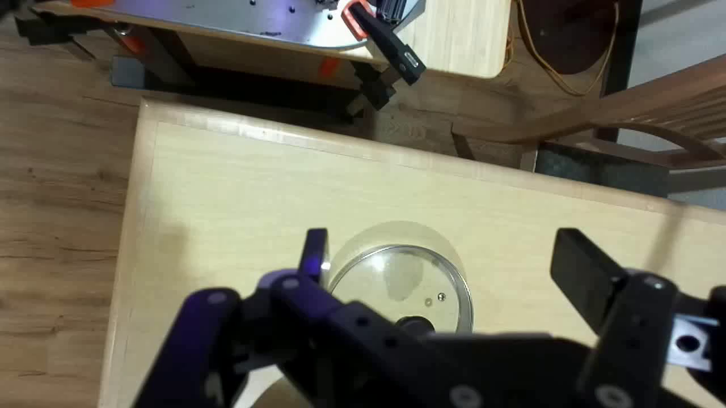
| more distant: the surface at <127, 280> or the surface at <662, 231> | The surface at <662, 231> |
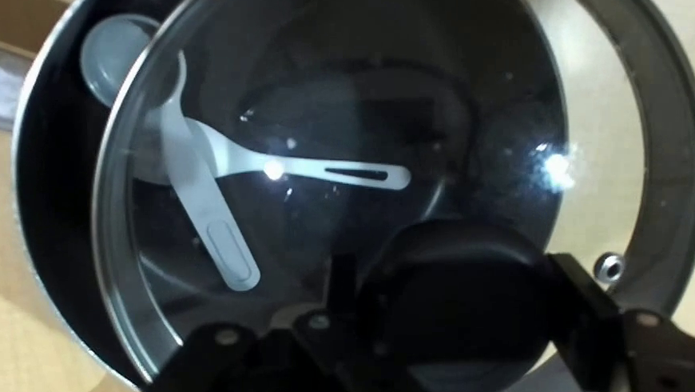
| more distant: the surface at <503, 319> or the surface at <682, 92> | The surface at <682, 92> |
